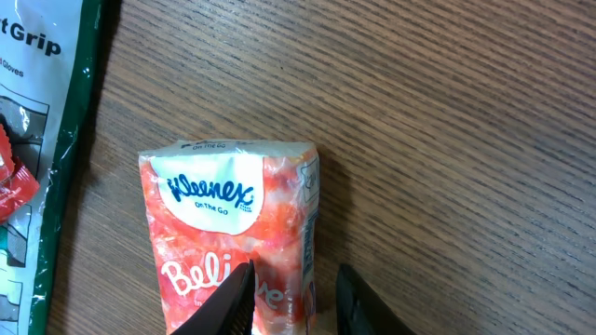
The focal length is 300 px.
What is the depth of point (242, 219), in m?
0.090
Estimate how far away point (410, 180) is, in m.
0.102
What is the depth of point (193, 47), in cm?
10.9
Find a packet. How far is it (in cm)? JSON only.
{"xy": [230, 190], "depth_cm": 8.8}
